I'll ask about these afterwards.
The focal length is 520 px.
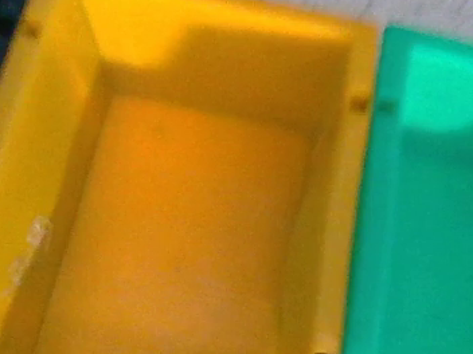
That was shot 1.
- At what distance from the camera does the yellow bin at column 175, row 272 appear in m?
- 0.233 m
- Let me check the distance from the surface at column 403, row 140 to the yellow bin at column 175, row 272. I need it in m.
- 0.122 m
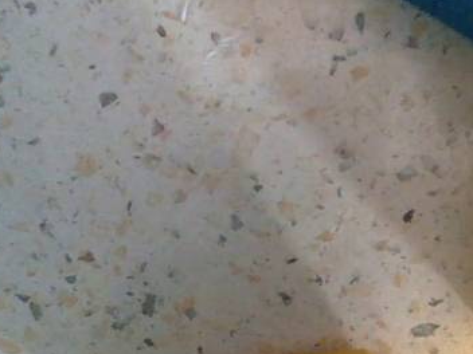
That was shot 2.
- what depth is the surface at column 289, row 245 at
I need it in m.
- 0.087 m
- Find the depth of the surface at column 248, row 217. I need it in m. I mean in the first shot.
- 0.243 m
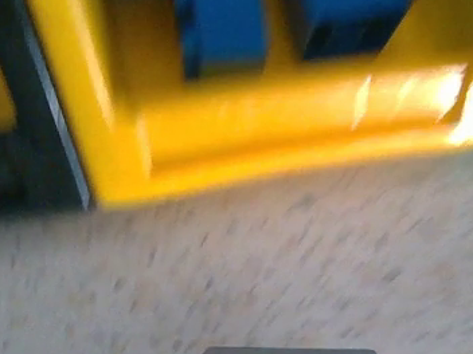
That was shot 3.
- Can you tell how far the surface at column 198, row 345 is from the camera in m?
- 0.165 m
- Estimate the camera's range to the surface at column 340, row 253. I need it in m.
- 0.175 m
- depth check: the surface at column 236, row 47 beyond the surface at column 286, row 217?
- No
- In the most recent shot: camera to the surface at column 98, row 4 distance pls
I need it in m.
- 0.129 m
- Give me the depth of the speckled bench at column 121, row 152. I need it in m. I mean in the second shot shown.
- 0.089 m
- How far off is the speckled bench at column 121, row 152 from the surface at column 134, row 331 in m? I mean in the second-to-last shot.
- 0.031 m
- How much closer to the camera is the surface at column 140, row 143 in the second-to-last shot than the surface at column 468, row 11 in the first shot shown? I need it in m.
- 0.204 m
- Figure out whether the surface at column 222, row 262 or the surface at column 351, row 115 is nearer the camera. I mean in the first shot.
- The surface at column 351, row 115
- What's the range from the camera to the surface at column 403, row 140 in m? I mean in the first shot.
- 0.243 m
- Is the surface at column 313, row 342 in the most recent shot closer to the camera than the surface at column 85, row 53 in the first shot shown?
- Yes
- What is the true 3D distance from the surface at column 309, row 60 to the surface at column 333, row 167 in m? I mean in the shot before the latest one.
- 0.018 m
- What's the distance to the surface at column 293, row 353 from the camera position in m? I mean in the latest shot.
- 0.088 m
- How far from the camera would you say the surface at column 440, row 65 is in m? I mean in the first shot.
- 0.190 m
